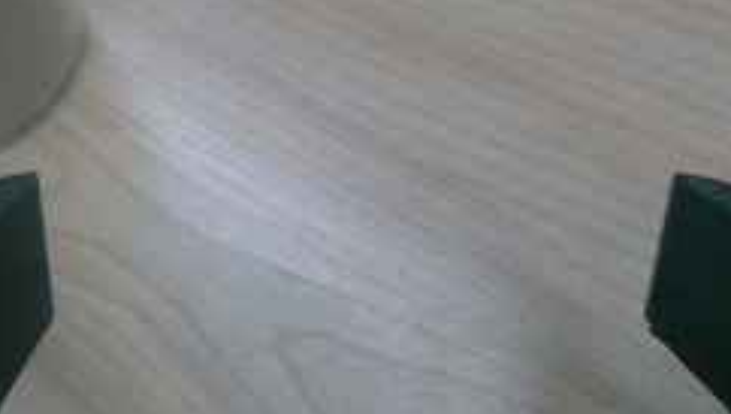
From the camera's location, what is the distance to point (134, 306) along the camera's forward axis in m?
0.10

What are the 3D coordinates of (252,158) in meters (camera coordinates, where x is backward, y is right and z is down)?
(-0.116, -0.020, -0.009)

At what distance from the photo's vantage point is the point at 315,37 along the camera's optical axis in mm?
129

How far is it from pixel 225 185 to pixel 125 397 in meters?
0.04

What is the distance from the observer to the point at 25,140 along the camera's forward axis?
11.4 cm

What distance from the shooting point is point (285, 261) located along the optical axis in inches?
4.29

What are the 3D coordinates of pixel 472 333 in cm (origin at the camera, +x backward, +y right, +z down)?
(-10.7, 1.6, 2.0)

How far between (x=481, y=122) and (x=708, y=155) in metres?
0.04

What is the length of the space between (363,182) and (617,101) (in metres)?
0.05

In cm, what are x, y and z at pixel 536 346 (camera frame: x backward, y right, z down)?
(-10.7, 2.6, 2.1)

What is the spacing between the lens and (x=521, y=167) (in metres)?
0.12

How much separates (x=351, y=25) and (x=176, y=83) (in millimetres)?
37

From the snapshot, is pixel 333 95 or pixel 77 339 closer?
pixel 77 339

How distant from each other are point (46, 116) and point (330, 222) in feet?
0.19

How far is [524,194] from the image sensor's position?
0.386 feet

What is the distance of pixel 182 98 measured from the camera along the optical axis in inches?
4.75

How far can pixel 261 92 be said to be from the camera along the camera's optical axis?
12.2 cm

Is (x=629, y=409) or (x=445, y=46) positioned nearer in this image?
(x=629, y=409)

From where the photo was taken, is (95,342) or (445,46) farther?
(445,46)

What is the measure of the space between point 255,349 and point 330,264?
0.02 meters

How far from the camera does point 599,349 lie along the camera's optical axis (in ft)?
0.35
